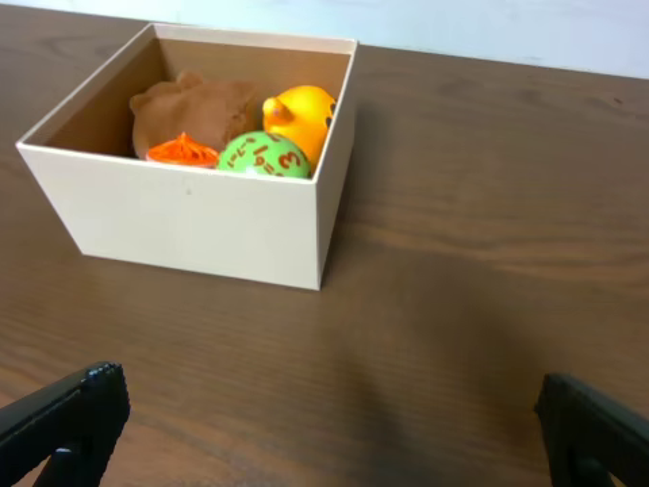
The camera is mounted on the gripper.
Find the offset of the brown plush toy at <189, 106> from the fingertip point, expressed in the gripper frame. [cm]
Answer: Left: 10.9 centimetres, then up: 2.6 centimetres, then forward: 27.8 centimetres.
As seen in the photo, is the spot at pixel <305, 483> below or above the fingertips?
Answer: Below.
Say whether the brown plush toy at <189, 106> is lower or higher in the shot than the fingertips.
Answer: Higher.
